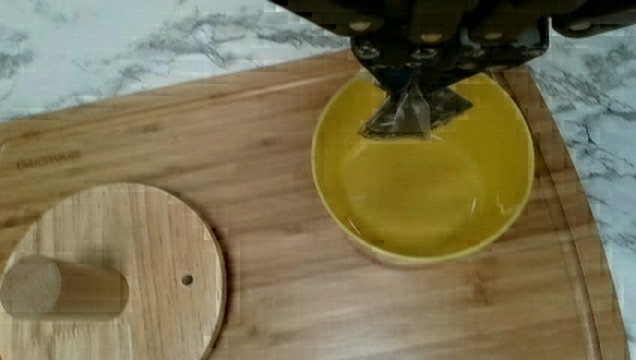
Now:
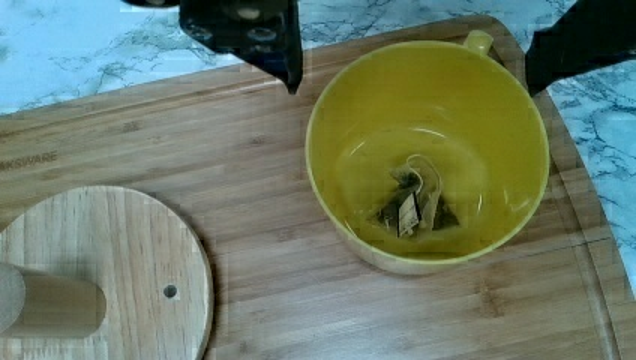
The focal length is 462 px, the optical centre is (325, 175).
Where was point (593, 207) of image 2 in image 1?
[580, 207]
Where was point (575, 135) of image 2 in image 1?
[568, 138]
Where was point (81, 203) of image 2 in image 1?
[105, 199]
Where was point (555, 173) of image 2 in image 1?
[547, 174]
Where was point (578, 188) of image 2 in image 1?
[567, 189]
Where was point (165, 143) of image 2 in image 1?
[182, 142]
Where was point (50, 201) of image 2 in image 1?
[76, 197]
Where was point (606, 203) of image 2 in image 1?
[595, 202]
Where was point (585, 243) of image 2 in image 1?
[572, 240]
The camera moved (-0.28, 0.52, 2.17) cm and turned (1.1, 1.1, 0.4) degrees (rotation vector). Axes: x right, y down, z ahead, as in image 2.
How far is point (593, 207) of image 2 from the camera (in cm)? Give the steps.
Same point in image 1: (580, 207)
Lens distortion: small
Corrected for the turn = (580, 207) rotated by (-1.1, -1.1, -0.4) degrees = (569, 214)
Parallax in x = 569 - 593 = -24 px
Pixels from centre = 569 - 325 = 244 px
Depth = (focal length × move right - pixels from centre × move ahead) / parallax = (462 × (-0.28) - 244 × 2.17) / (-24) = (-129.36 - 529.48) / (-24) = -658.84 / (-24) = 27.5 cm
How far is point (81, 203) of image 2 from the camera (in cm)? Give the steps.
Same point in image 1: (105, 199)
Lens distortion: small
Corrected for the turn = (105, 199) rotated by (-1.1, -1.1, -0.4) degrees = (94, 210)
Parallax in x = 94 - 81 = 13 px
Pixels from centre = 94 - 325 = -231 px
Depth = (focal length × move right - pixels from centre × move ahead) / parallax = (462 × (-0.28) - (-231) × 2.17) / 13 = (-129.36 - (-501.27)) / 13 = 371.91 / 13 = 28.6 cm
